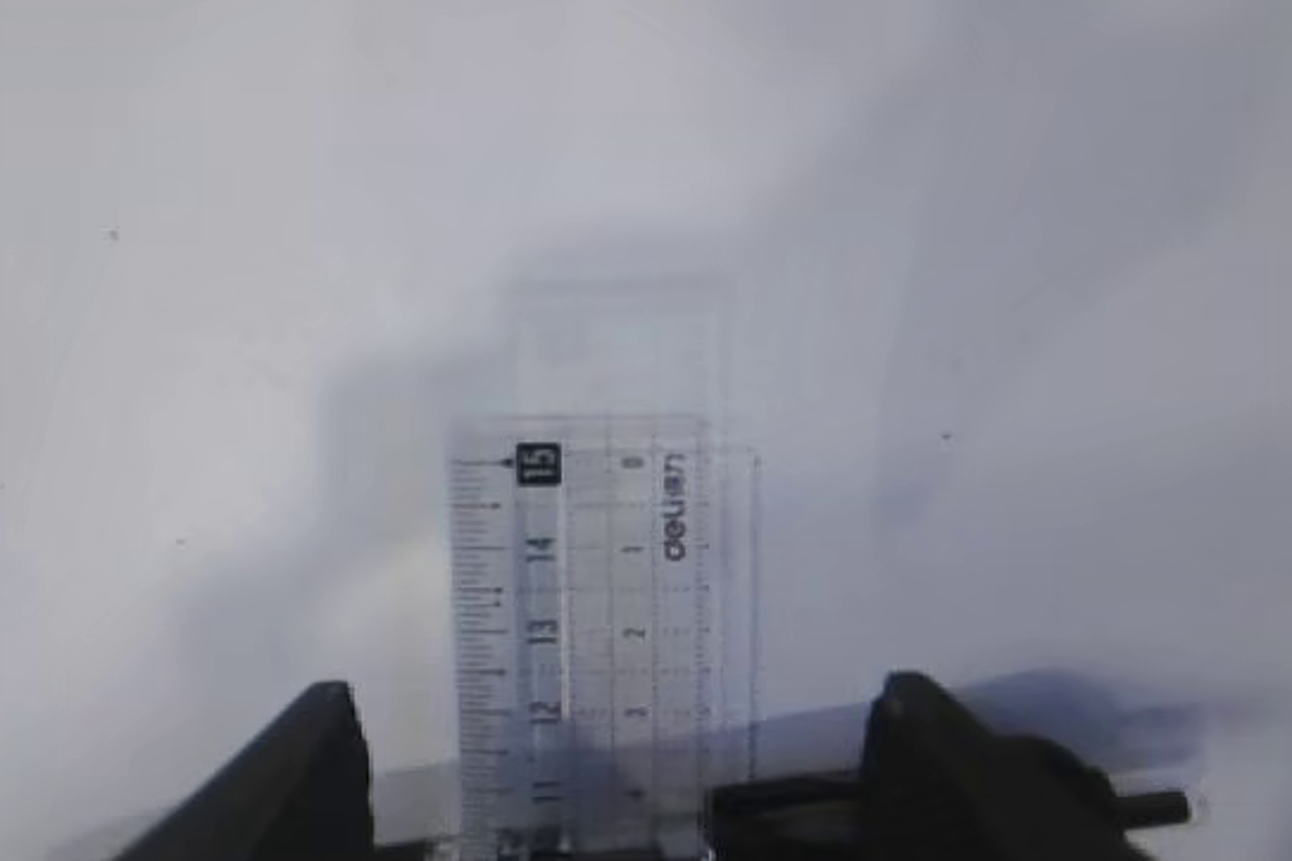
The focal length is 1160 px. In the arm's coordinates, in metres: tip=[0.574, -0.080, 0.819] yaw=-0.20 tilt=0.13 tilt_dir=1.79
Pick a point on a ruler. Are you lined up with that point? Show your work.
Ruler: at (596, 529)
Spot straight below the gripper: (613, 610)
Offset right in the image ≈ -0.002 m
Offset up in the image ≈ 0.010 m
Image right, in the arm's axes = (cos(yaw), sin(yaw)) = (cos(-0.20), sin(-0.20)) = (0.980, -0.199)
Image up, in the arm's axes = (-sin(yaw), cos(yaw)) = (0.199, 0.980)
Move = offset right × image right + offset up × image up = -0.002 × (0.980, -0.199) + 0.010 × (0.199, 0.980) = (0.000, 0.010) m
Target = tip + move = (0.574, -0.080) + (0.000, 0.010) = (0.574, -0.070) m
Distance to move = √(0.000² + 0.010²) = 0.010 m
Lined up (within 0.02 m)? 0.010 < 0.02, so yes
